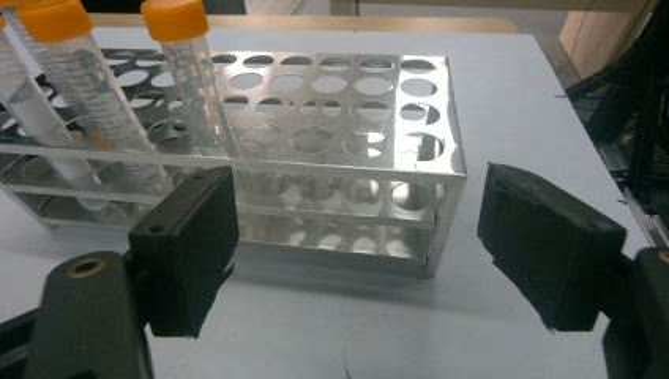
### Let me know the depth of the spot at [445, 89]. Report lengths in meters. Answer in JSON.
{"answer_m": 0.174}

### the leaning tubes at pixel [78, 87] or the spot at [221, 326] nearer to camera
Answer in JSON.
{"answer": "leaning tubes at pixel [78, 87]"}

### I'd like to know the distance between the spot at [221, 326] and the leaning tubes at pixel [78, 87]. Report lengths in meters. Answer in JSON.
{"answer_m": 0.125}

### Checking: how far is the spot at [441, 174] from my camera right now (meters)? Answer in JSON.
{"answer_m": 0.132}

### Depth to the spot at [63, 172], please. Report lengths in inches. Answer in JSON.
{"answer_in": 6.7}

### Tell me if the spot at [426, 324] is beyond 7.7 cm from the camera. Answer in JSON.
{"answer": true}

